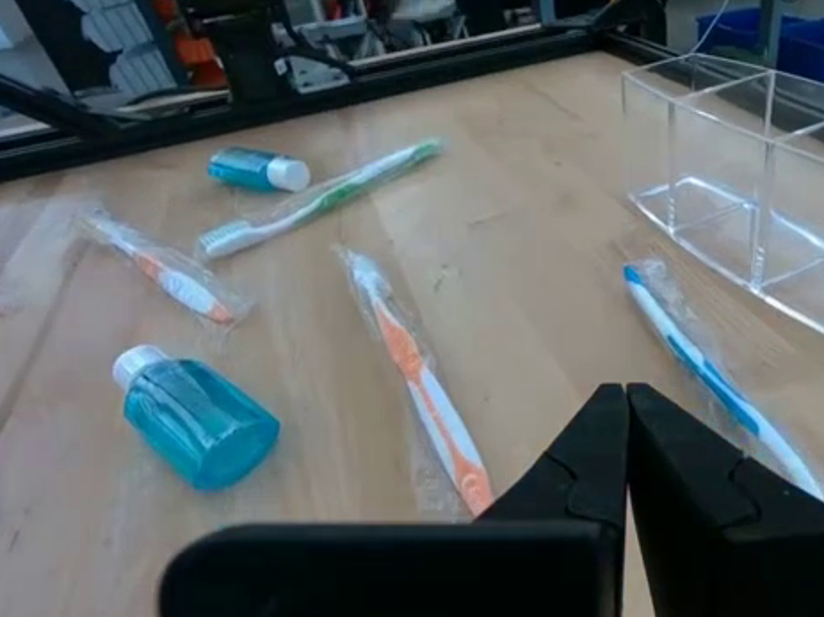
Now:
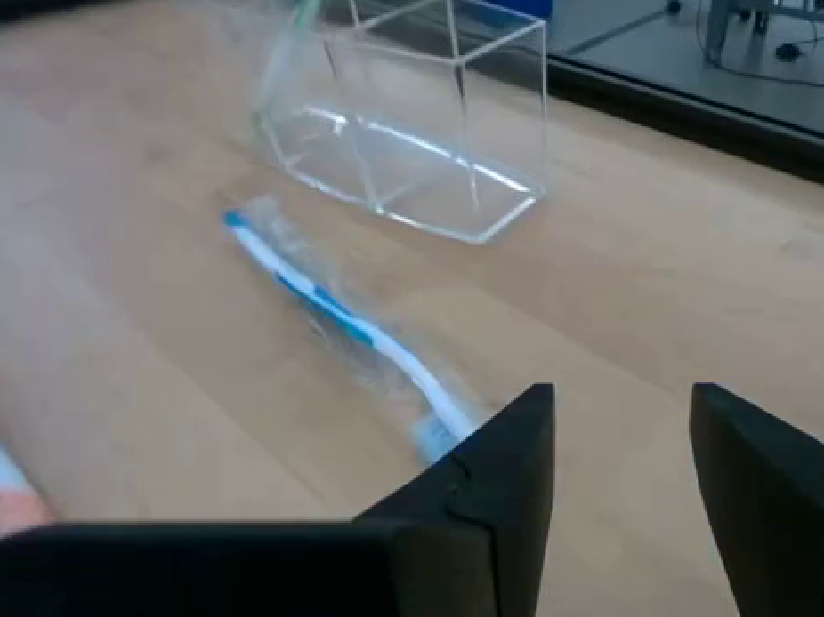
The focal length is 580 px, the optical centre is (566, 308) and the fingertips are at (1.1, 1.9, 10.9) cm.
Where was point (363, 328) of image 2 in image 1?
[751, 414]
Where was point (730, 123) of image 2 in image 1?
out of view
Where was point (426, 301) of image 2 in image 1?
[802, 398]
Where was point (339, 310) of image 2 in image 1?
[728, 389]
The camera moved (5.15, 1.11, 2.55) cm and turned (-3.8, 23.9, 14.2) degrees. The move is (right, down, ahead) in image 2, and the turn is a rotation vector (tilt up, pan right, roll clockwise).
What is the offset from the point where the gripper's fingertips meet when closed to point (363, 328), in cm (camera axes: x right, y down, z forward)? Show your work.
In image 1: (751, 414)
Lens distortion: small
Without the rotation = (751, 414) rotated by (3.8, -23.9, -14.2) degrees = (519, 354)
Shift in x = 519 − 363 = 156 px
Pixels from centre = 519 − 566 = -47 px
Depth = (focal length × move right − pixels from centre × move ahead) ÷ shift = (580 × 5.15 − (-47) × 2.55) ÷ 156 = (2987 − (-119.85)) ÷ 156 = 3106.85 ÷ 156 = 19.9 cm
Right of the camera = (x − centre x) × depth ÷ focal length = (363 − 566) × 19.9 ÷ 580 = -7.0 cm
Down from the camera = (y − centre y) × depth ÷ focal length = (328 − 308) × 19.9 ÷ 580 = 0.7 cm
From the fingertips = (right, down, depth) − fingertips = (-7.0, 0.7, 19.9) − (1.1, 1.9, 10.9) = (-8.1, -1.2, 9.0) cm
Between the fingers? no
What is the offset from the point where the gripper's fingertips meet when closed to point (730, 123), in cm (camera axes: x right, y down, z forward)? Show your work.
In image 1: out of view, so can't triangulate
Depth ≈ 30.1 cm
Right of the camera = (x − centre x) × depth ÷ focal length = (730 − 566) × 30.1 ÷ 580 = 8.5 cm
Down from the camera = (y − centre y) × depth ÷ focal length = (123 − 308) × 30.1 ÷ 580 = -9.6 cm
From the fingertips = (right, down, depth) − fingertips = (8.5, -9.6, 30.1) − (1.1, 1.9, 10.9) = (7.4, -11.5, 19.2) cm
Between the fingers? no
